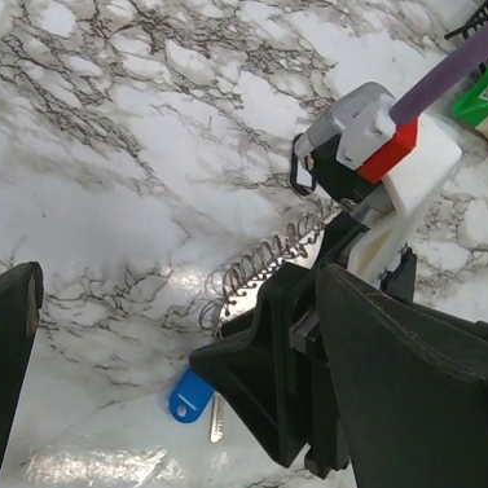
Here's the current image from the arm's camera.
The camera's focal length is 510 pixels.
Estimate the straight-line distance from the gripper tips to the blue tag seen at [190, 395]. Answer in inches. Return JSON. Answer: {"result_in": 6.9}
